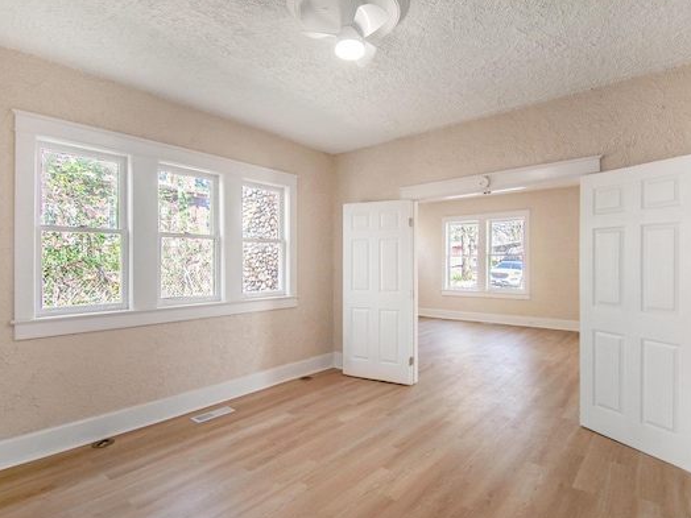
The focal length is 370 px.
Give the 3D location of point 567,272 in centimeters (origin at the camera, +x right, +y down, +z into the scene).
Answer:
(445, 27, 715)

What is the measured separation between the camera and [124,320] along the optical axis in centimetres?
308

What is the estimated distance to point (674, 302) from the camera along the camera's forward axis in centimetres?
243

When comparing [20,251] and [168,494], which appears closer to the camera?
[168,494]

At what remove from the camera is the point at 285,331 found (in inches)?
171

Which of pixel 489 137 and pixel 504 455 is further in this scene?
pixel 489 137

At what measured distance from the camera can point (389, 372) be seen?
4230 mm

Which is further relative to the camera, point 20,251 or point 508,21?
point 20,251

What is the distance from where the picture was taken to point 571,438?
2784mm

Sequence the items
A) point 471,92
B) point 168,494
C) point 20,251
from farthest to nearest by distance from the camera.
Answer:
point 471,92, point 20,251, point 168,494

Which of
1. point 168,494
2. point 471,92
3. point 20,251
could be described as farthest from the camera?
point 471,92

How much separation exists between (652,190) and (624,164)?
426mm

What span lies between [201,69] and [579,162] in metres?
3.17

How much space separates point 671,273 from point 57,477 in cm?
432

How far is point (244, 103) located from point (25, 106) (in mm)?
1563

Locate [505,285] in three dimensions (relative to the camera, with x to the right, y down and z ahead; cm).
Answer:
(357, 59, 798)

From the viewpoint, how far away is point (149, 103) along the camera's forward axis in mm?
3274

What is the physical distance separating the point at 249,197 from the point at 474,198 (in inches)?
231

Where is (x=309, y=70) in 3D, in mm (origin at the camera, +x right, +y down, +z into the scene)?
(-271, -1434, 2820)

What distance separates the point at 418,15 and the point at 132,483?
11.0ft

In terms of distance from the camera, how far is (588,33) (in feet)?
7.55

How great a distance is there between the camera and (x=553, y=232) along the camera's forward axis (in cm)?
732

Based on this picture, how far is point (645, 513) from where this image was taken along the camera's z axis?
191cm
